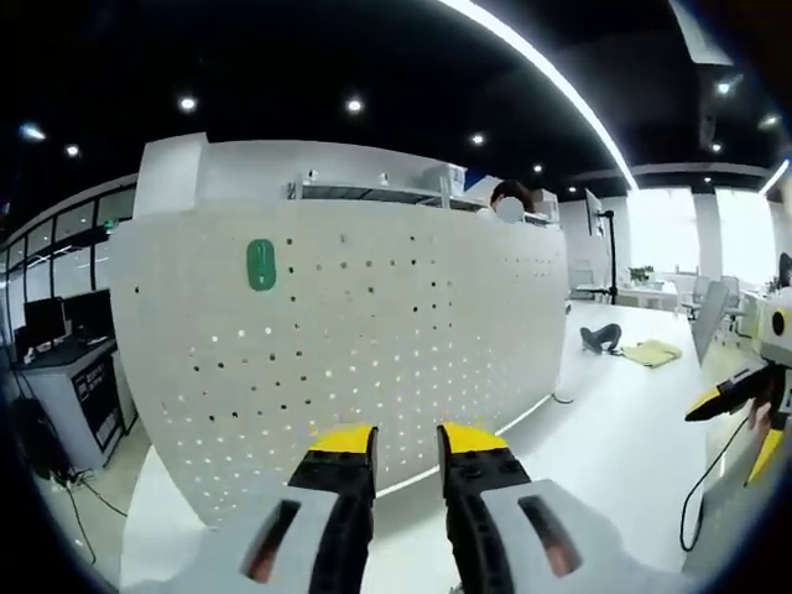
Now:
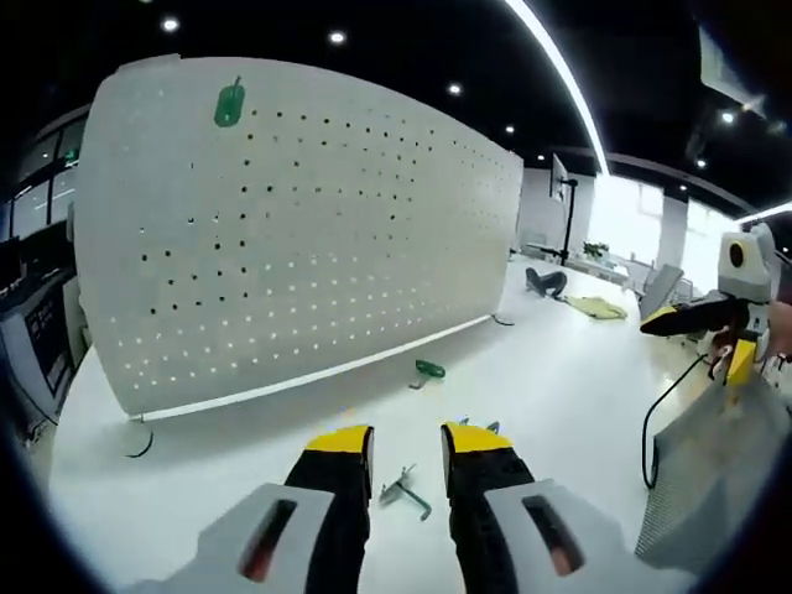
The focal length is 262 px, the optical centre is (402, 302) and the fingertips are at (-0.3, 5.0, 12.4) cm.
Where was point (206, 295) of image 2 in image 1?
[266, 403]
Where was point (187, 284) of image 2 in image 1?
[245, 394]
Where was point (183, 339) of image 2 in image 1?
[246, 443]
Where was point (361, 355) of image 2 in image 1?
[427, 462]
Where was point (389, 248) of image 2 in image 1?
[437, 355]
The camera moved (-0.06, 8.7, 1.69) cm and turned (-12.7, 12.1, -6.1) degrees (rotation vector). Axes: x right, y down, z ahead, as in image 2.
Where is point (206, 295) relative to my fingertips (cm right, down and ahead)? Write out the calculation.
Same point in image 1: (266, 403)
Lens distortion: too large to triangulate
Depth ~ 19.7 cm
Right of the camera ~ -18.6 cm
Down from the camera ~ -0.7 cm
Offset = (right, down, depth) - fingertips = (-18.6, -0.7, 19.7) - (-0.3, 5.0, 12.4) = (-18.3, -5.7, 7.3) cm
Between the fingers? no
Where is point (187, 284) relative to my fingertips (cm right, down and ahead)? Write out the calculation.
Same point in image 1: (245, 394)
Lens distortion: too large to triangulate
Depth ~ 18.1 cm
Right of the camera ~ -19.9 cm
Down from the camera ~ -1.8 cm
Offset = (right, down, depth) - fingertips = (-19.9, -1.8, 18.1) - (-0.3, 5.0, 12.4) = (-19.6, -6.8, 5.7) cm
Between the fingers? no
